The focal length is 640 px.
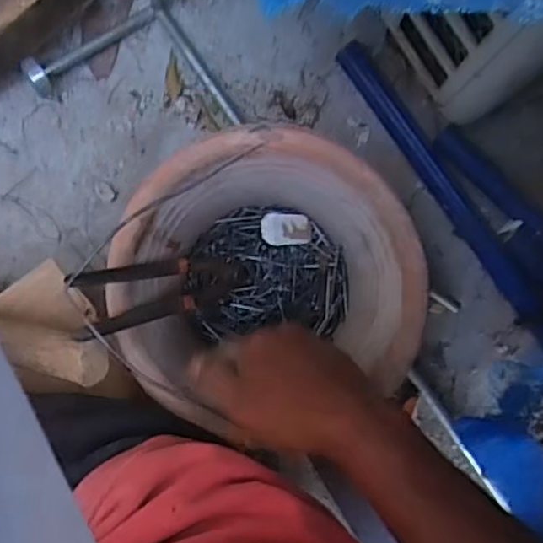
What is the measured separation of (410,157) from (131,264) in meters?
0.323

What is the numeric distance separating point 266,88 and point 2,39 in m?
0.265

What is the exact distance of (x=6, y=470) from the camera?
0.415 feet

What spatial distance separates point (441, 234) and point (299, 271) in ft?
0.535

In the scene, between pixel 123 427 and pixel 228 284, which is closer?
pixel 123 427

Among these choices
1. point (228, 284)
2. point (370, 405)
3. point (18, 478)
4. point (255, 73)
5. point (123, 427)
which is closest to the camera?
point (18, 478)

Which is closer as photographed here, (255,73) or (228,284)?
(228,284)

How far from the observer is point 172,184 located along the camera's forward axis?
1.729 feet

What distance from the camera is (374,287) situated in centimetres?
57.8

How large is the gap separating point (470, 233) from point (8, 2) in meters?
0.499

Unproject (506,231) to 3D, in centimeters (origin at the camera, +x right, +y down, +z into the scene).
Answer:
(24.4, -4.1, 67.5)

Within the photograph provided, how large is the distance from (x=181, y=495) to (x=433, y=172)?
43.2cm

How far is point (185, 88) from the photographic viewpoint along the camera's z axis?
2.256 feet

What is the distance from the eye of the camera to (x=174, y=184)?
0.527m

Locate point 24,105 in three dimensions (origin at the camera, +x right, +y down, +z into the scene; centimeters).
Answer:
(-26.2, -17.5, 68.0)

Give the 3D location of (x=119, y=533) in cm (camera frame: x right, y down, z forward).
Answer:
(-8.9, 15.4, 37.3)

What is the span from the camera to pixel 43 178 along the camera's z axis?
679 mm

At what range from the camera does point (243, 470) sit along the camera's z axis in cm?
41.2

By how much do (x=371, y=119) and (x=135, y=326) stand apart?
34.6cm

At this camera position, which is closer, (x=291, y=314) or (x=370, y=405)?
(x=370, y=405)

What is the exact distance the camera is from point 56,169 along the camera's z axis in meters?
0.680

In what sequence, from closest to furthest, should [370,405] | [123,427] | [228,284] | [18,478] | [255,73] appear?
1. [18,478]
2. [370,405]
3. [123,427]
4. [228,284]
5. [255,73]

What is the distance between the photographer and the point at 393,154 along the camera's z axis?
683 mm
